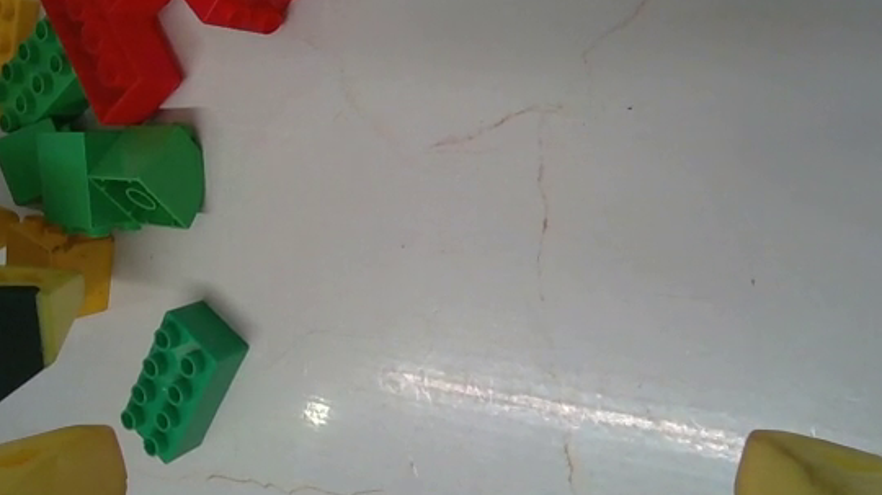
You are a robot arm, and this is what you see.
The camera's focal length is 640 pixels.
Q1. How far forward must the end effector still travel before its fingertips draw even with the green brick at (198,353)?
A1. 13.4 cm

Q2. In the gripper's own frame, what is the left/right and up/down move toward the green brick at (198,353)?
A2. left by 9.1 cm; down by 8.5 cm

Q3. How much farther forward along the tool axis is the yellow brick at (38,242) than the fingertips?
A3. 17.1 cm

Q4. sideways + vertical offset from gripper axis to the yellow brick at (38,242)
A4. left by 16.8 cm; down by 5.5 cm

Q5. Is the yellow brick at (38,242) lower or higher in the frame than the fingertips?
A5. higher

